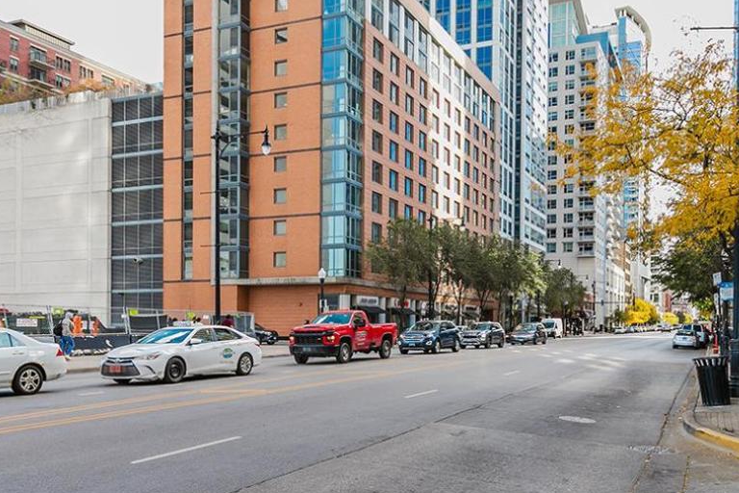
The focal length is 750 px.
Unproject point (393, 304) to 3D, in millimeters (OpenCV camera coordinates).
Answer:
(2180, 5021, 66068)

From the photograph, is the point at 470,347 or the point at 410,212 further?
the point at 410,212

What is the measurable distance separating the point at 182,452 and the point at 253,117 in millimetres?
55143

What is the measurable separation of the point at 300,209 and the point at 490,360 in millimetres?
32830

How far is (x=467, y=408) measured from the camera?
44.5 ft

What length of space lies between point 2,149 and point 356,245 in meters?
39.0

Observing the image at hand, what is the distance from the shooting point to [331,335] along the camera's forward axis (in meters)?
27.7

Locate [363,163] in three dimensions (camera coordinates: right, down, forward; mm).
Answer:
(-403, -6770, 60652)

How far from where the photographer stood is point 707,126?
1497 cm

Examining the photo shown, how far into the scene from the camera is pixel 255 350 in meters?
22.8

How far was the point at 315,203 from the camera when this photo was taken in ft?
191

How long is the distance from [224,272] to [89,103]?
2312 centimetres

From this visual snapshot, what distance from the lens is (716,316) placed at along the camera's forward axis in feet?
171

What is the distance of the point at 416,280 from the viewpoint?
58.4 metres

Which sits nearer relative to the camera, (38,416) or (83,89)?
(38,416)

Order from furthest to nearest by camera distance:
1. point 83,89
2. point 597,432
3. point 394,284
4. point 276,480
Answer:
point 83,89 > point 394,284 > point 597,432 > point 276,480

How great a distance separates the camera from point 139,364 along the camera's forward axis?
747 inches

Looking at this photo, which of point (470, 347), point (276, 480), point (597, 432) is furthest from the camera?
point (470, 347)

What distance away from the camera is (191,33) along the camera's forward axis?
210 feet

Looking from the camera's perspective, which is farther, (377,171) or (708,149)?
(377,171)

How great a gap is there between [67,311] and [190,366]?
19.1m

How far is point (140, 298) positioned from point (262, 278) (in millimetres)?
13711

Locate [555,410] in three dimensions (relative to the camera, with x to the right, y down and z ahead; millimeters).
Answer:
(3480, 3035, 13903)
